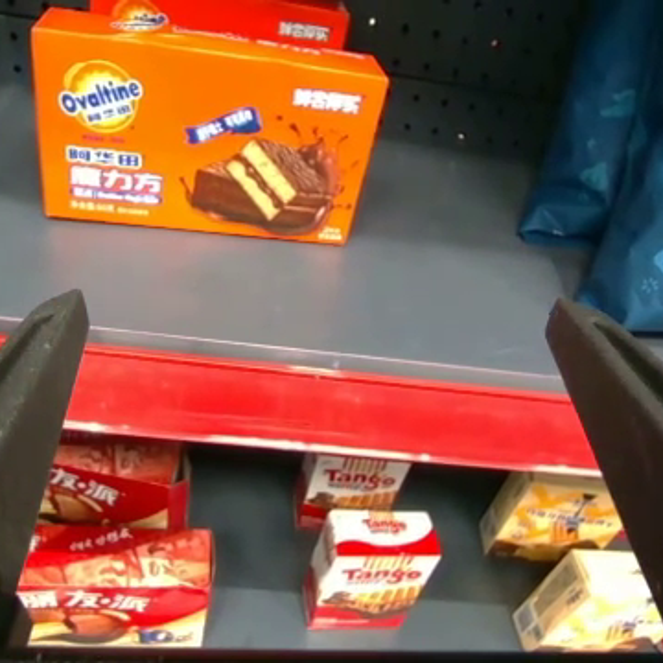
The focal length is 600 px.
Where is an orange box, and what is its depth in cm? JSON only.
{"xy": [205, 129], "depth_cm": 31.2}
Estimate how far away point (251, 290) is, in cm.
31.2
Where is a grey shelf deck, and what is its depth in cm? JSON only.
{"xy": [242, 479], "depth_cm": 70.2}
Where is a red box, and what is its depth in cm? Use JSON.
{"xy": [120, 477], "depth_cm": 55.3}
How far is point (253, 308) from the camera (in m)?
0.301
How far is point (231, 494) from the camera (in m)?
0.685
